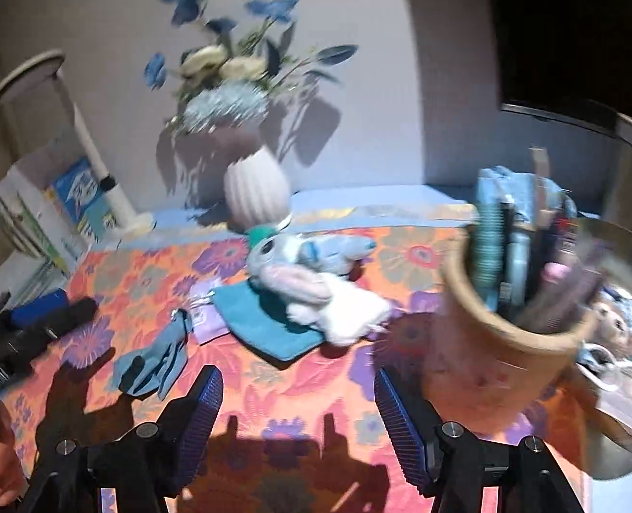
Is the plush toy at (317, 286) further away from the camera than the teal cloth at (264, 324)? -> No.
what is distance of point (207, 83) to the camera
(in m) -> Estimated at 0.319m.
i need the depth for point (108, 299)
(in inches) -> Around 15.0in.
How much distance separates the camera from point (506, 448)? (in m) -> The camera is 0.059m from point (506, 448).
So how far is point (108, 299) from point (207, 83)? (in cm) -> The distance is about 35.4cm.
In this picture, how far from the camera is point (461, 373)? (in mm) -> 136mm from the camera.
